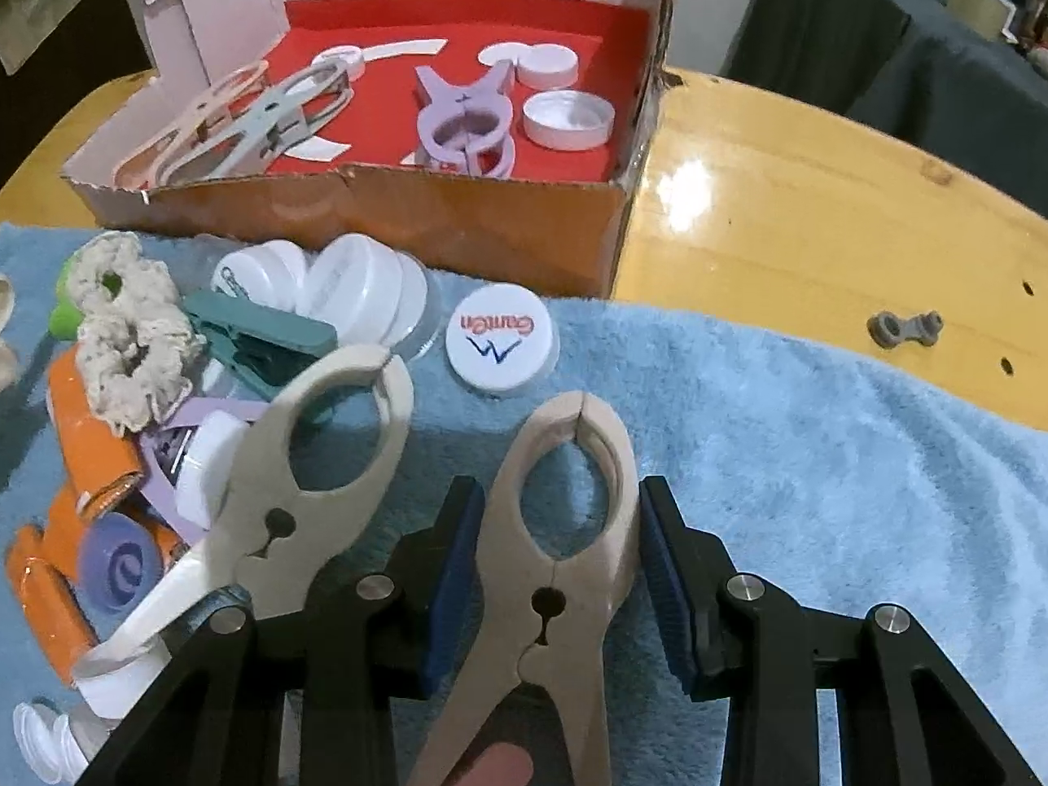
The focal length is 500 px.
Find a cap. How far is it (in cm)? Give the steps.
Location: (502, 341)
Endpoints: (449, 360), (550, 317)
Size in the image = √((550 − 449)² + (360 − 317)²) = 110 px
Real size ≈ 3.0 cm
Distance = focal length × real size ÷ size in the image = 500 × 3.0 ÷ 110 = 13.6 cm
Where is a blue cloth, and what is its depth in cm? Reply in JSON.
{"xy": [846, 481], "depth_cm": 13.3}
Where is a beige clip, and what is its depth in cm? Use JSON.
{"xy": [507, 654], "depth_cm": 9.5}
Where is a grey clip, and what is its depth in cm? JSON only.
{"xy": [887, 327], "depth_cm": 17.0}
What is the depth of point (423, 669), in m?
0.064
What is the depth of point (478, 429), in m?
0.138
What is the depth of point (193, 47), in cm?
20.1
